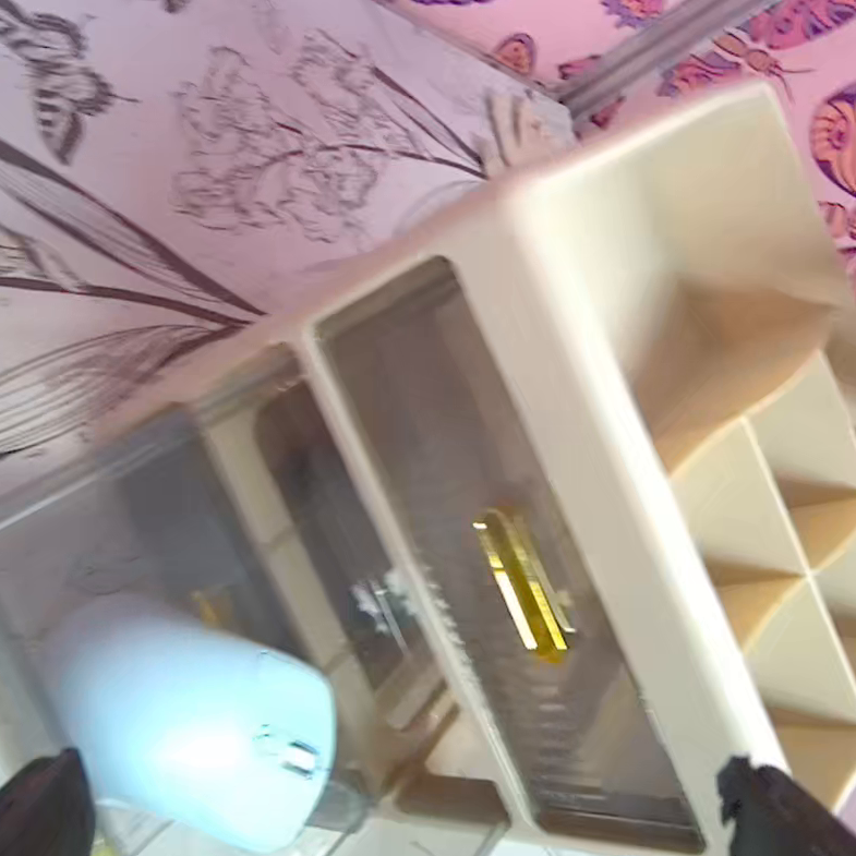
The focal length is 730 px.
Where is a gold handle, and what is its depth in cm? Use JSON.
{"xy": [505, 540], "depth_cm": 22.4}
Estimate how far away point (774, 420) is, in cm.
25.9
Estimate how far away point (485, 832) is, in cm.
28.0
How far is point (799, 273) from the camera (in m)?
0.291
